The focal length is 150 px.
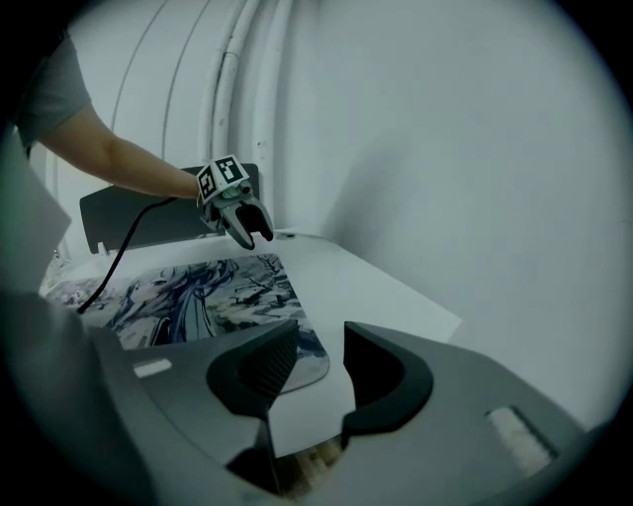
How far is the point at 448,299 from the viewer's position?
23.6 cm

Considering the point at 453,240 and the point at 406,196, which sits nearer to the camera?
the point at 453,240

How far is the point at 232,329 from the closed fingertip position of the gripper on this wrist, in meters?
0.11

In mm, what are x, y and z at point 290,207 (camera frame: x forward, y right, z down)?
(676, -133, -200)

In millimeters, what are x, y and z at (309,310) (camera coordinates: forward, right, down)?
(196, -13, 83)

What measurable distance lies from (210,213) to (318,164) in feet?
1.63

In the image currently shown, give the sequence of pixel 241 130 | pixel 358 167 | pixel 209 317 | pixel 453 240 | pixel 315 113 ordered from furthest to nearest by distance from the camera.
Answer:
1. pixel 315 113
2. pixel 241 130
3. pixel 358 167
4. pixel 453 240
5. pixel 209 317

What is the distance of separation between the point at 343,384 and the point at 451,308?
27.0 cm

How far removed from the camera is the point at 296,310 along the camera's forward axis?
18.8 centimetres

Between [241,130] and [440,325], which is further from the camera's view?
[241,130]

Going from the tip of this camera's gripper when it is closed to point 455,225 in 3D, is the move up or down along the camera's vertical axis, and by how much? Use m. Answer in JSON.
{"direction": "up", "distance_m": 0.097}

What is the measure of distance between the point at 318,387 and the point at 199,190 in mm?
372

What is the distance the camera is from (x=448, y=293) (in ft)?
0.78

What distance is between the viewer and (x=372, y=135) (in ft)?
1.11

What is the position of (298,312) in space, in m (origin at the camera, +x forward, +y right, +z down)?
(0.185, -0.027, 0.082)

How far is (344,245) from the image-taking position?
0.52 metres

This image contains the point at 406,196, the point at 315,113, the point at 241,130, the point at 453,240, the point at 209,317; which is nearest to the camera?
the point at 209,317

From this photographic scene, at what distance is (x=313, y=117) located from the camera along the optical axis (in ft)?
1.86

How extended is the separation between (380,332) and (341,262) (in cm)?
26.0

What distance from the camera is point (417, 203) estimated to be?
276 millimetres

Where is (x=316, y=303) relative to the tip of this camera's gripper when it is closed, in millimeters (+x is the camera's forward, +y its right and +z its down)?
(106, 3, 26)

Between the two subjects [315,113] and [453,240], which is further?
[315,113]

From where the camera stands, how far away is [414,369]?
4.5 centimetres

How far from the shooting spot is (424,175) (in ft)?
0.82

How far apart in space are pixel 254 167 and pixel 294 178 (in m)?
0.22

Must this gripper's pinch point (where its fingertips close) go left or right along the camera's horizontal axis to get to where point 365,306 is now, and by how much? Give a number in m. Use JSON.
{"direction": "right", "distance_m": 0.075}

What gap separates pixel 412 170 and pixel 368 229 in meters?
0.20
